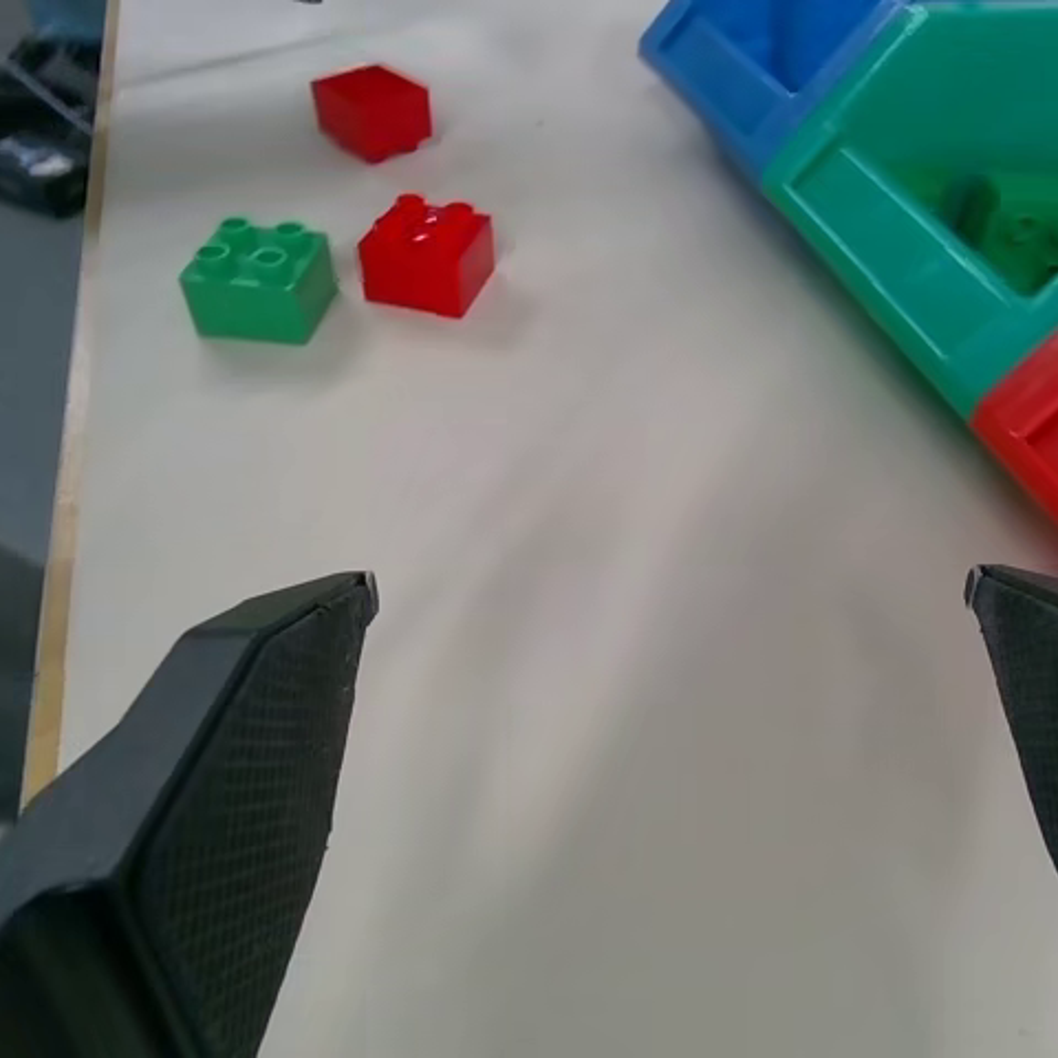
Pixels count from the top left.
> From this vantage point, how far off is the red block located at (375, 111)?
Around 31.7 centimetres.
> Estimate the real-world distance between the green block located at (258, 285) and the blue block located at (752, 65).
It comes to 17.8 centimetres.
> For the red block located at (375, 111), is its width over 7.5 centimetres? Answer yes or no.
no
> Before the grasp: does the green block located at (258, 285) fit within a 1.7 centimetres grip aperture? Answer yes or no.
no
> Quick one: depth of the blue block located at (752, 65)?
Its depth is about 29.4 centimetres.
